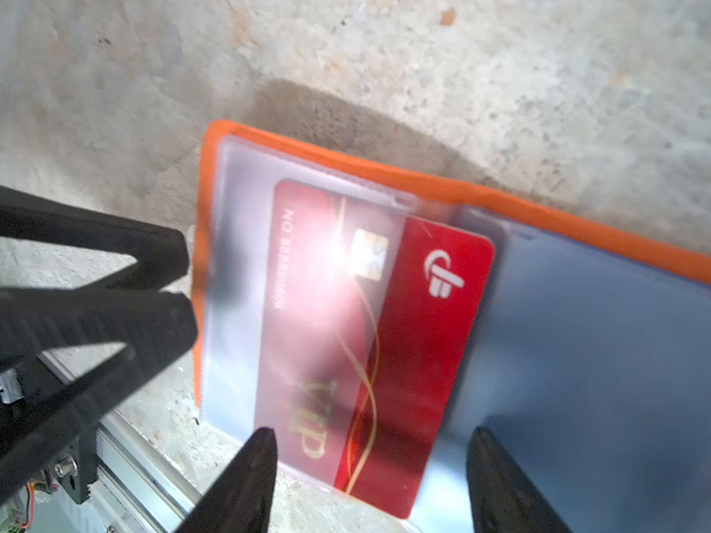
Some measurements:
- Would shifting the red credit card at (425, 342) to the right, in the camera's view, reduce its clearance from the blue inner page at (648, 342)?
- yes
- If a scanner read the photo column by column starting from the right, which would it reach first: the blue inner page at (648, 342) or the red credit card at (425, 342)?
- the blue inner page
